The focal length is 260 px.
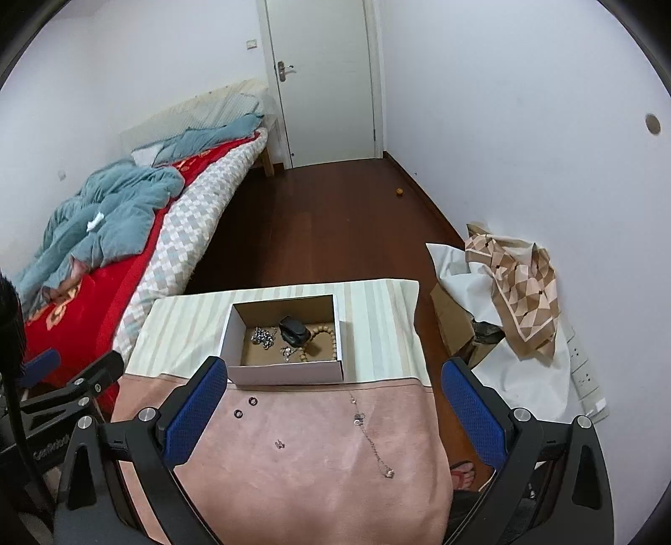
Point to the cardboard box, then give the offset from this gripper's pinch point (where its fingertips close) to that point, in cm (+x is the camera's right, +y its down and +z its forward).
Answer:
(285,373), offset (-6.9, 8.9, 21.7)

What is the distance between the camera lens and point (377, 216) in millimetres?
1507

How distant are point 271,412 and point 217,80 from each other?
239.4cm

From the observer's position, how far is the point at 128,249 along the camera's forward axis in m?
0.595

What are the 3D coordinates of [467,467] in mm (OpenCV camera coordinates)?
(395, 538, 546)

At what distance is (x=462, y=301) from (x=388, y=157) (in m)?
1.881

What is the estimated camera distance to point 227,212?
174.6 cm

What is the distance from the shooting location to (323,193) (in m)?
1.780

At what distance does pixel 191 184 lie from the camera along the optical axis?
999mm

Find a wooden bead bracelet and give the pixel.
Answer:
[321,346]

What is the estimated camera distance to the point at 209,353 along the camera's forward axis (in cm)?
42.5

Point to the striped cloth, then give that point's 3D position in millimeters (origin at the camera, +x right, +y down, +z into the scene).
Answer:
(378, 327), at (77, 74, 441)

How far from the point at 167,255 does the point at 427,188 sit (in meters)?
1.464

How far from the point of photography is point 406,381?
366 mm

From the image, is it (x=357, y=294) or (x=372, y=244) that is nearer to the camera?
(x=357, y=294)

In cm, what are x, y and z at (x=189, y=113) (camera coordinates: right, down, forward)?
(-123.7, -146.9, 159.8)

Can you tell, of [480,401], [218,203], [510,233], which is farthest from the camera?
[218,203]

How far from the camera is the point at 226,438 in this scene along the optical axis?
31.9cm

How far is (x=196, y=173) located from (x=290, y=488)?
1.310 meters

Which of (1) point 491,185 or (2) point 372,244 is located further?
(2) point 372,244
